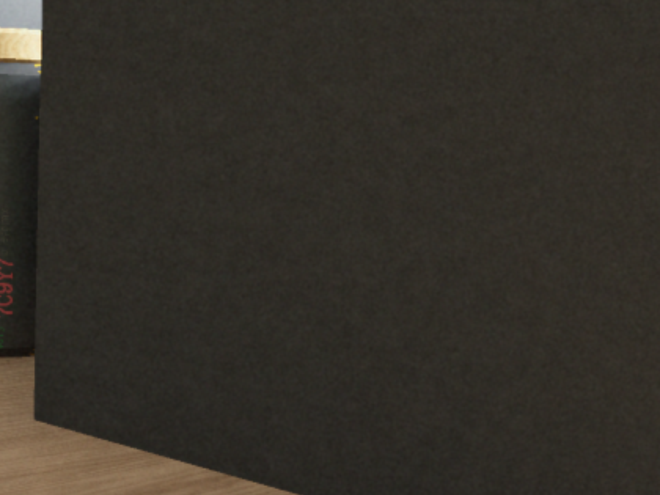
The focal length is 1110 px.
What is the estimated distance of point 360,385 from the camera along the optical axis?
33.8 centimetres

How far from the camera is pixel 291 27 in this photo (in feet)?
1.111

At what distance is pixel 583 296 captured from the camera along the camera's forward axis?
0.986 feet

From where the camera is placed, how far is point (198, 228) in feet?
1.193

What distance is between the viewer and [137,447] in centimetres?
38.6

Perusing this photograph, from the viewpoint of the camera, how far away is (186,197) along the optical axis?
365 millimetres

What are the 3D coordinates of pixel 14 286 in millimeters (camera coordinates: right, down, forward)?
(-141, 18, 491)

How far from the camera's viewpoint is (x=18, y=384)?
45.8 centimetres

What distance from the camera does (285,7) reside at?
33.9cm

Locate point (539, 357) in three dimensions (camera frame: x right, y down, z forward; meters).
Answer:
(0.057, 0.030, 0.308)

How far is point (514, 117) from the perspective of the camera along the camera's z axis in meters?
0.306

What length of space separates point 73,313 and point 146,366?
0.123ft

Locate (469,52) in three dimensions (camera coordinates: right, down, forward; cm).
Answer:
(3.8, -5.4, 31.0)

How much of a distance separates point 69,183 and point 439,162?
144mm

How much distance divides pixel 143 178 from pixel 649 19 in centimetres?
17.2
